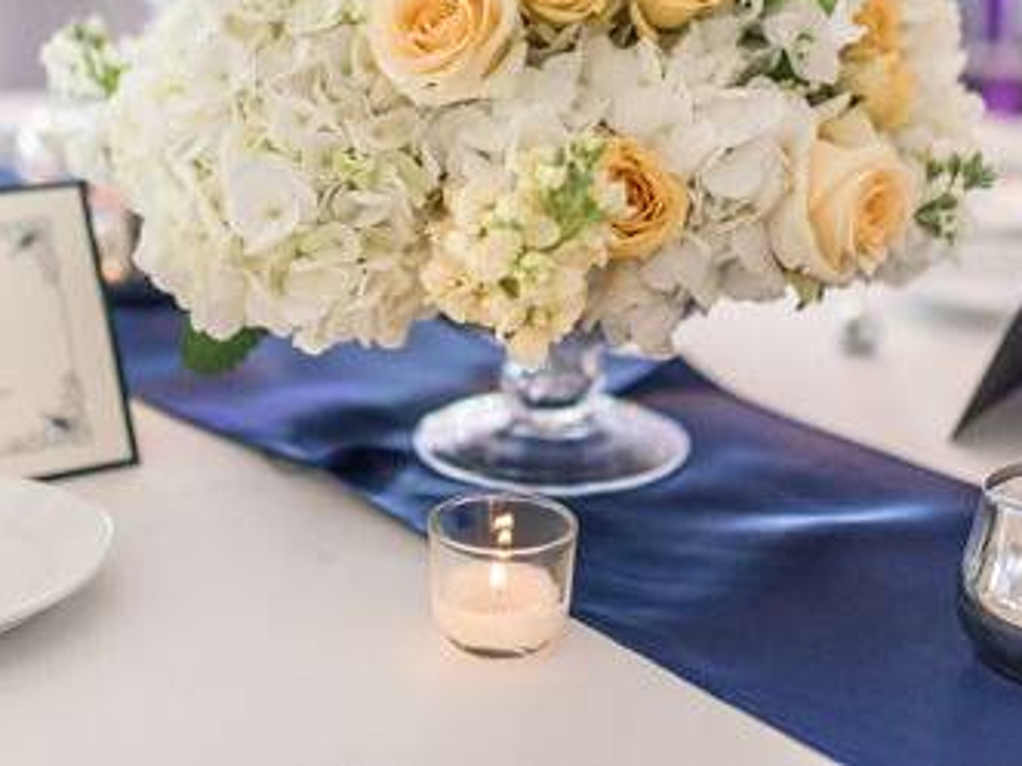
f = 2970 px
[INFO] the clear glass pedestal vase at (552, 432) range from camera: 51.3 in
